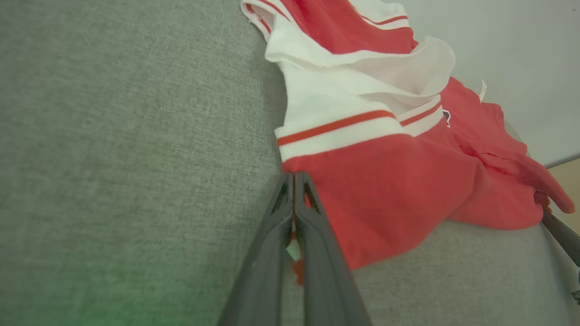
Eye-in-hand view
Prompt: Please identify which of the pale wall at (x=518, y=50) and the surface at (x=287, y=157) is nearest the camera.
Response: surface at (x=287, y=157)

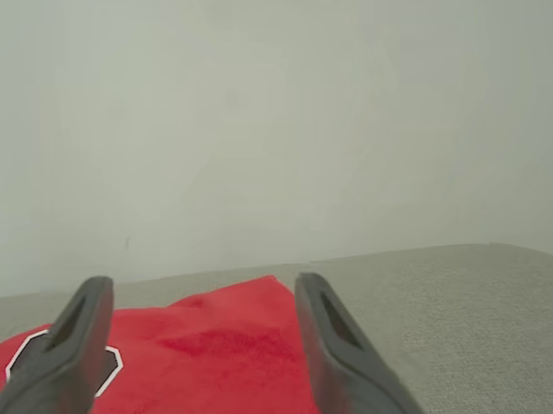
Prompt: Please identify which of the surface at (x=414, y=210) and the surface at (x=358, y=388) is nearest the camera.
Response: surface at (x=358, y=388)

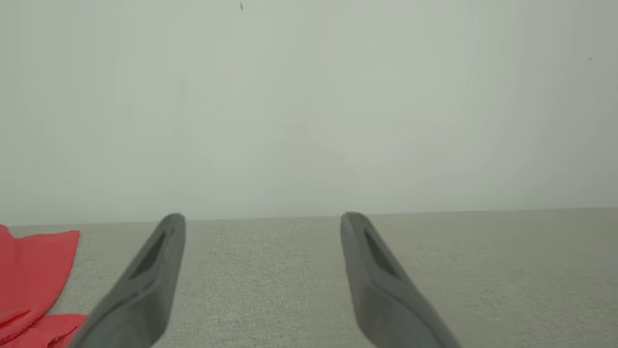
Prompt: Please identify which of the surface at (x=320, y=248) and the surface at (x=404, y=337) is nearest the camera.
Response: surface at (x=404, y=337)

